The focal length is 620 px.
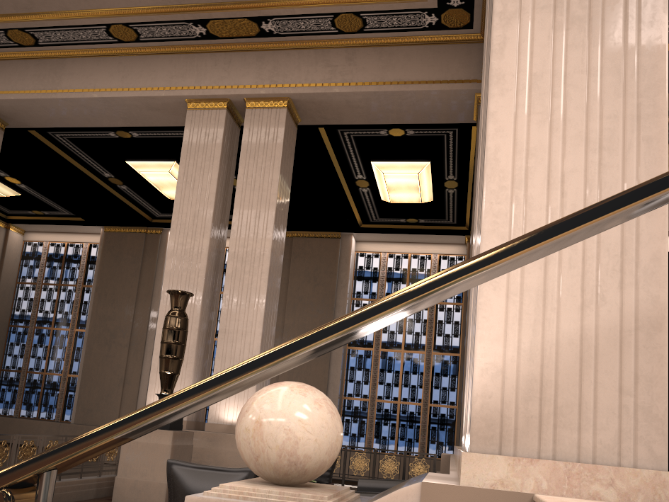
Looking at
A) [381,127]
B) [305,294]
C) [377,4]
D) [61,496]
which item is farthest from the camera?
[305,294]

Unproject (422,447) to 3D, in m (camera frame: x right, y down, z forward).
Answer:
(2.25, 4.95, 15.36)

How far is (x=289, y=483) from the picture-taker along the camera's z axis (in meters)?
2.70

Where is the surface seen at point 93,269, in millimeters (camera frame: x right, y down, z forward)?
(-7206, 554, 18582)

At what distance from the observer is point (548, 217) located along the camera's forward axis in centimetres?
254

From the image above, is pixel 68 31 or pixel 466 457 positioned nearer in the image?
pixel 466 457

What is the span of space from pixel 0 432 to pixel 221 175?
11.4 m

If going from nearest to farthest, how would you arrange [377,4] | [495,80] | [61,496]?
[495,80]
[61,496]
[377,4]

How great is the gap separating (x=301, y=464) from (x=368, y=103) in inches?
332

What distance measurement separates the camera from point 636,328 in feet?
7.72

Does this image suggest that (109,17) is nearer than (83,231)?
Yes

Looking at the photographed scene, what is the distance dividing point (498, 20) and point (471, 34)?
7556 mm

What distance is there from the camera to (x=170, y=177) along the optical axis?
13989 mm

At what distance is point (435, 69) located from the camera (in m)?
9.92

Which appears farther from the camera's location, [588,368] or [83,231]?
[83,231]

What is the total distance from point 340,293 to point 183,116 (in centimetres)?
674

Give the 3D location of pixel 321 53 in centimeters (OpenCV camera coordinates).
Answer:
(-21, -311, 1037)

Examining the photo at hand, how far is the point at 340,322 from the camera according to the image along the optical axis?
188cm

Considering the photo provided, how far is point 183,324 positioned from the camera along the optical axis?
8185mm

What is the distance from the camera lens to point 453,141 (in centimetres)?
1166

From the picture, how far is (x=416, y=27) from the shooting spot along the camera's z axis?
9.89 m

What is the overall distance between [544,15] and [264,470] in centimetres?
229

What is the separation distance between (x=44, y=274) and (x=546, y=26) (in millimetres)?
18821
